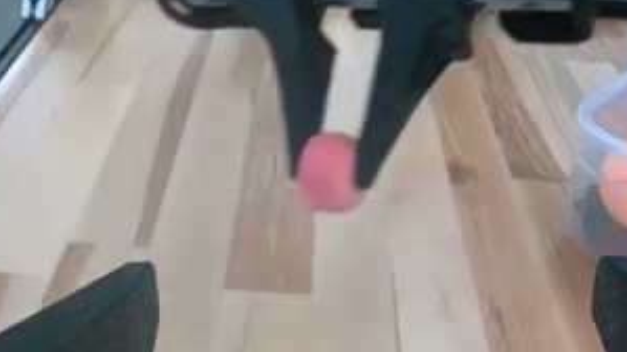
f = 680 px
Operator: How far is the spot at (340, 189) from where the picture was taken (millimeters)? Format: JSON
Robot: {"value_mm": 268}
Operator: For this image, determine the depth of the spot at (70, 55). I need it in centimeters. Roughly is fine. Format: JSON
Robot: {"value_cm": 53}
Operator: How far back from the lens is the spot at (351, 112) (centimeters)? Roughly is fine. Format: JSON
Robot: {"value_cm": 50}
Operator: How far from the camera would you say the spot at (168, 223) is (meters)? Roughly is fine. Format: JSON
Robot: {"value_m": 0.39}
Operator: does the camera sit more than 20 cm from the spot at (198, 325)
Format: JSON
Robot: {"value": true}
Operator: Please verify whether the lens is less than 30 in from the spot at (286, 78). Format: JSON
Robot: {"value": true}
